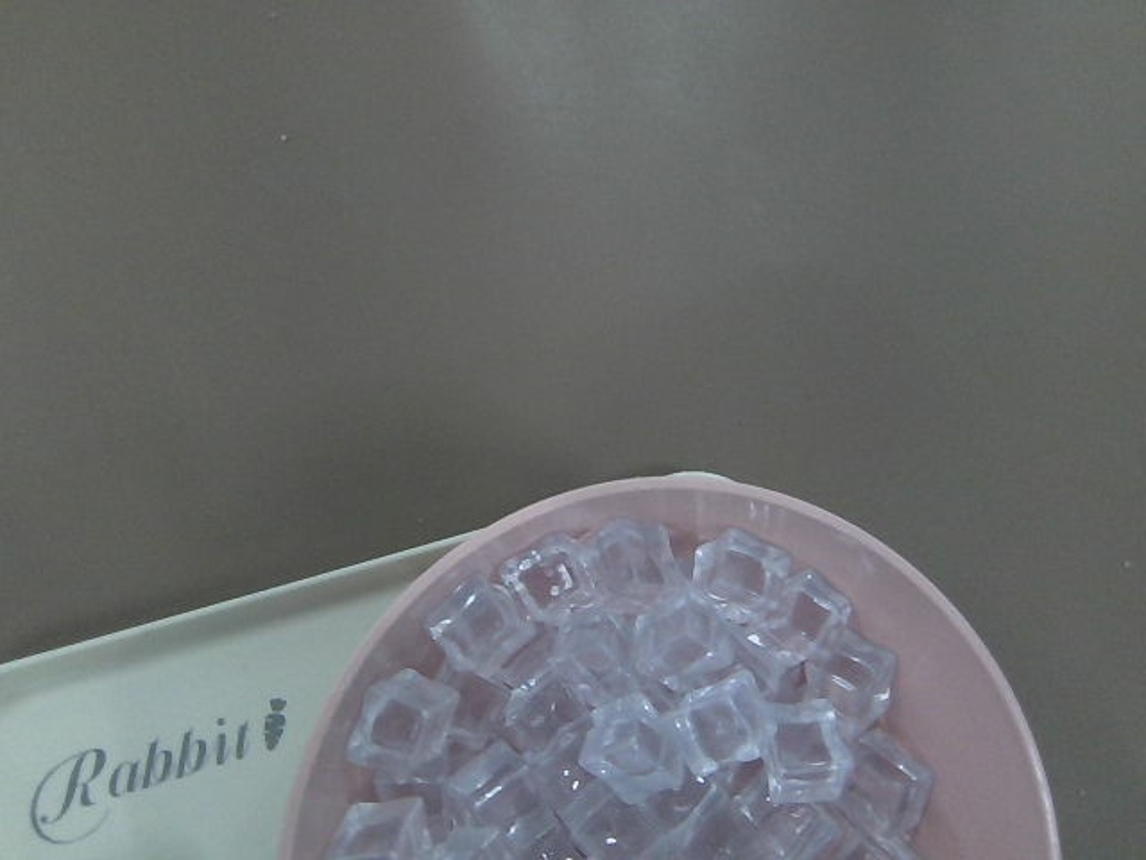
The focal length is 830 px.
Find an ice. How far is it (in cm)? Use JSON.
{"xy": [407, 708], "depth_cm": 23.0}
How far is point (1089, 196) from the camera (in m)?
0.382
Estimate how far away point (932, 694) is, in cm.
25.1
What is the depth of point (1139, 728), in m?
0.334
